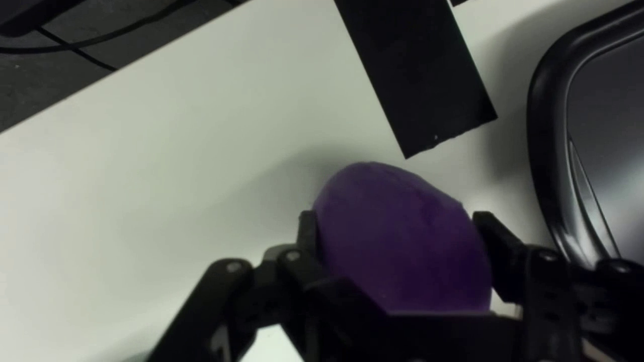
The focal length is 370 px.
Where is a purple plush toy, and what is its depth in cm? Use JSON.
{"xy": [403, 243], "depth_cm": 12.9}
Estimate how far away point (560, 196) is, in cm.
15.8
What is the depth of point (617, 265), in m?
0.112
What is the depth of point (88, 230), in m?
0.197
